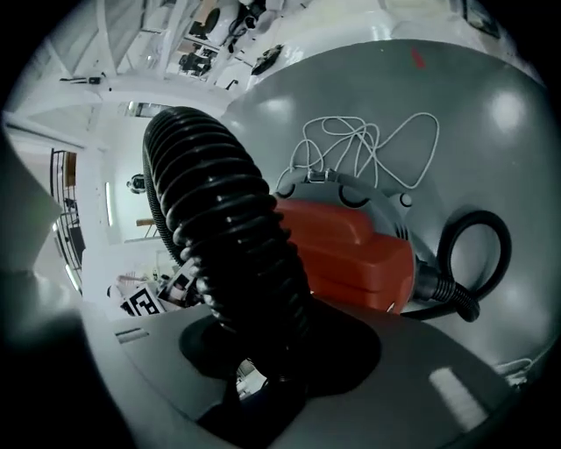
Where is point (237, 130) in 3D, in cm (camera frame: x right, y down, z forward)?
(-36.0, -81.7, 94.2)

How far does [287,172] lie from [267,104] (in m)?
0.52

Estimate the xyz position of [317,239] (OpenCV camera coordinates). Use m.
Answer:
(0.037, 0.012, 0.129)

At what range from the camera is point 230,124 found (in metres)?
1.01

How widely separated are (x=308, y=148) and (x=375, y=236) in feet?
1.83

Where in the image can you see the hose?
(219,219)

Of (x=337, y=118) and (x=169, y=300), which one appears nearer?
(x=169, y=300)

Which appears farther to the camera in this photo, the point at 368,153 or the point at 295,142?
the point at 295,142

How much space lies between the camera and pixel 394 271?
0.09 meters

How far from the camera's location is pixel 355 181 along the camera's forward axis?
6.35 inches

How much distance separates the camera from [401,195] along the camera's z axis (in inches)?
10.90

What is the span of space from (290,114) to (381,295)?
2.682 ft

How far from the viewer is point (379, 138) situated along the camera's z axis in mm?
344

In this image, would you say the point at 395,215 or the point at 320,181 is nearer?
the point at 395,215

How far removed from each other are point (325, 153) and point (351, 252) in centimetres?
51.9

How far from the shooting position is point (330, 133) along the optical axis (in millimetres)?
463

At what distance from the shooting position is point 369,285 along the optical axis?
9.1 cm

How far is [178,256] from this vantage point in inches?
11.77
